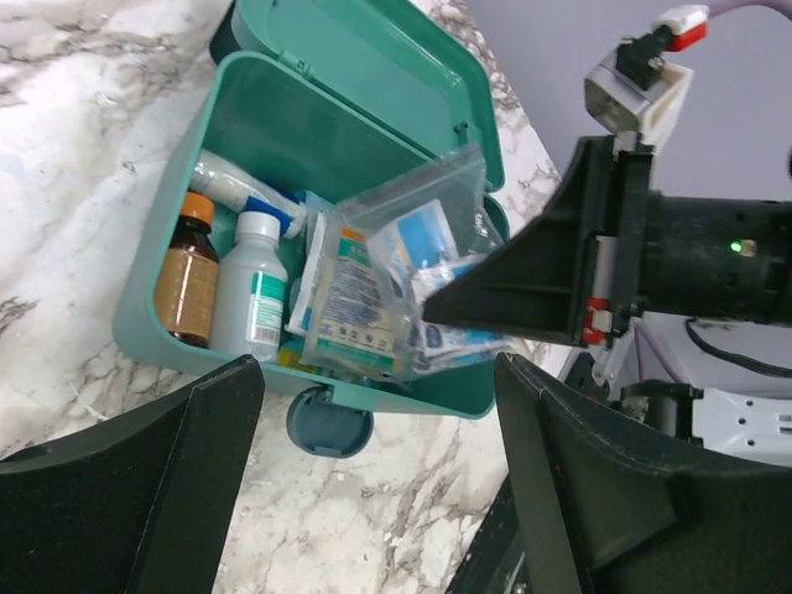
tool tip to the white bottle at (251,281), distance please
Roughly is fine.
181 millimetres

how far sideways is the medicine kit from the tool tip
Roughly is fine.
30 millimetres left

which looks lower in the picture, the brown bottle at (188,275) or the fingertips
the fingertips

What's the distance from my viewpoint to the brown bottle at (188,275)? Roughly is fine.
282 millimetres

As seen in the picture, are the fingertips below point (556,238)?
yes

